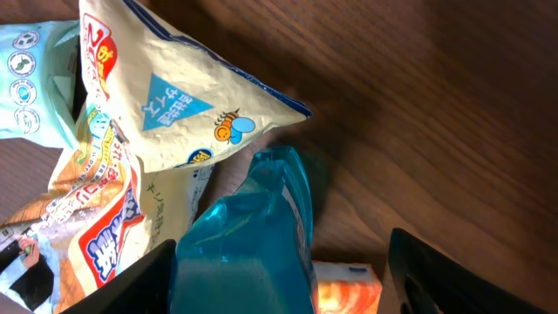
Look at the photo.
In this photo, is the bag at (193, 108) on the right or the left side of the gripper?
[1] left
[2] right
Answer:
[1]
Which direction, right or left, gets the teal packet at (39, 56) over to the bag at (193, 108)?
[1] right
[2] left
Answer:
[1]
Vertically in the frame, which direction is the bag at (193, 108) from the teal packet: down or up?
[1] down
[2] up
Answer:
[1]
